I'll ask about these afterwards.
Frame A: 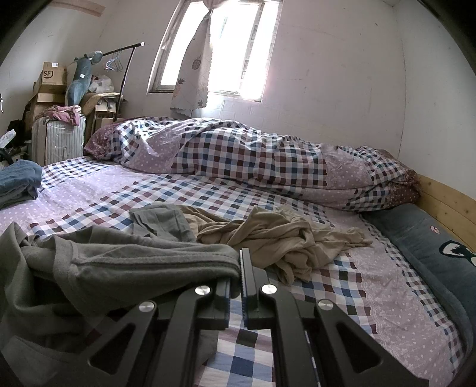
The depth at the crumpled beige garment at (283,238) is thirty-two centimetres.
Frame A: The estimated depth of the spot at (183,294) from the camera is eight centimetres.
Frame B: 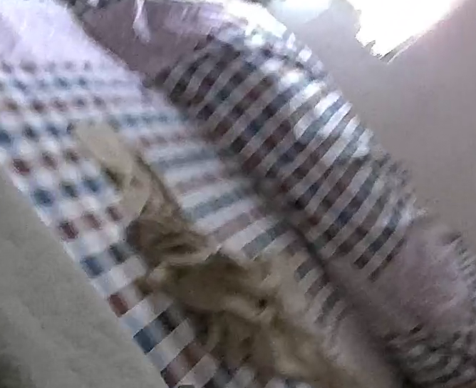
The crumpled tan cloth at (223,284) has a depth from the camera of fifty-four centimetres.
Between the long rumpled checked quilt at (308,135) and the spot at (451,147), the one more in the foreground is the long rumpled checked quilt at (308,135).
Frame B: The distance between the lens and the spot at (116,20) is ninety-three centimetres.
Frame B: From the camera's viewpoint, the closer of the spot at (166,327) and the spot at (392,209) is the spot at (166,327).
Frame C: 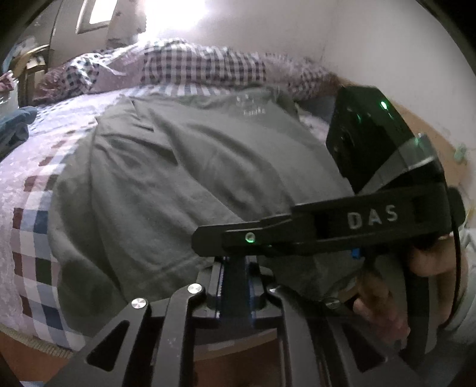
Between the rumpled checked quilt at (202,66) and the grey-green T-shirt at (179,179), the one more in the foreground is the grey-green T-shirt.
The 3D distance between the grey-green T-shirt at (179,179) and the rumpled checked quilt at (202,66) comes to eighty-four centimetres.
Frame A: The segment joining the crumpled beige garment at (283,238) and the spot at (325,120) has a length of one hundred thirteen centimetres.
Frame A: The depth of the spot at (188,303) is seven centimetres.
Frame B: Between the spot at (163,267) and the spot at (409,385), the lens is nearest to the spot at (163,267).
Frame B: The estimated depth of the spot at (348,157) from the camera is ninety-nine centimetres.
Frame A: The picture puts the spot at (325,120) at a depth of one hundred six centimetres.
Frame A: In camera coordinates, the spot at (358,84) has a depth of eighty-nine centimetres.
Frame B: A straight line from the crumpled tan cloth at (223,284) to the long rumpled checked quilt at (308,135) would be fifty-two centimetres long.
